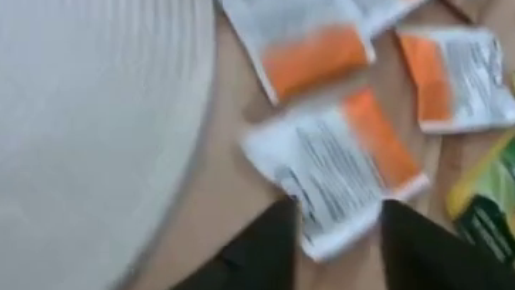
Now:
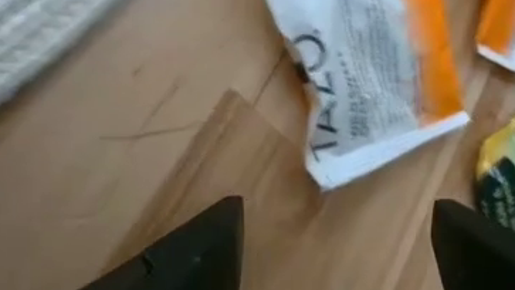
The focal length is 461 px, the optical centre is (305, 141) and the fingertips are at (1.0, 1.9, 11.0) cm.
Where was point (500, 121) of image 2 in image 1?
[465, 168]
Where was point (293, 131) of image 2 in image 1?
[293, 233]
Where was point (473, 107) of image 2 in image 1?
[434, 166]
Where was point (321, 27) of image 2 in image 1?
[294, 165]
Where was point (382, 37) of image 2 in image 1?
[339, 153]
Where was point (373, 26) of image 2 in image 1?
[330, 148]
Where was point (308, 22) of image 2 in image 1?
[284, 166]
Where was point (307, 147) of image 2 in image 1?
[303, 239]
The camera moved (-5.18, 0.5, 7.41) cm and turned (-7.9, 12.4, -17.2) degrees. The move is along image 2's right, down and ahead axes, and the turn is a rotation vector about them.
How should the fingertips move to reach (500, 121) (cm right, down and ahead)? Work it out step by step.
Match in image 1: (465, 168)
Lens distortion: small
Without the rotation = (465, 168) rotated by (7.9, -12.4, 17.2) degrees = (355, 135)
Disparity in x = 355 - 500 = -145 px
Pixels from centre = 355 - 305 = 50 px
Depth = (focal length * move right - pixels from centre * move ahead) / disparity = (461 * (-5.18) - 50 * 7.41) / (-145) = (-2387.98 - 370.5) / (-145) = -2758.48 / (-145) = 19.0 cm
Right of the camera = (x - centre x) * depth / focal length = (500 - 305) * 19.0 / 461 = 8.0 cm
Down from the camera = (y - centre y) * depth / focal length = (121 - 141) * 19.0 / 461 = -0.8 cm
From the fingertips = (right, down, depth) - fingertips = (8.0, -0.8, 19.0) - (1.0, 1.9, 11.0) = (7.0, -2.7, 8.0) cm
Would the fingertips close on that exact spot? no
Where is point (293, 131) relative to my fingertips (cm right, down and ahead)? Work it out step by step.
Match in image 1: (293, 233)
Lens distortion: small
Without the rotation = (293, 233) rotated by (7.9, -12.4, 17.2) degrees = (175, 148)
Disparity in x = 175 - 293 = -118 px
Pixels from centre = 175 - 305 = -130 px
Depth = (focal length * move right - pixels from centre * move ahead) / disparity = (461 * (-5.18) - (-130) * 7.41) / (-118) = (-2387.98 - (-963.3)) / (-118) = -1424.68 / (-118) = 12.1 cm
Right of the camera = (x - centre x) * depth / focal length = (293 - 305) * 12.1 / 461 = -0.3 cm
Down from the camera = (y - centre y) * depth / focal length = (131 - 141) * 12.1 / 461 = -0.3 cm
From the fingertips = (right, down, depth) - fingertips = (-0.3, -0.3, 12.1) - (1.0, 1.9, 11.0) = (-1.3, -2.2, 1.1) cm
Would the fingertips close on that exact spot? no
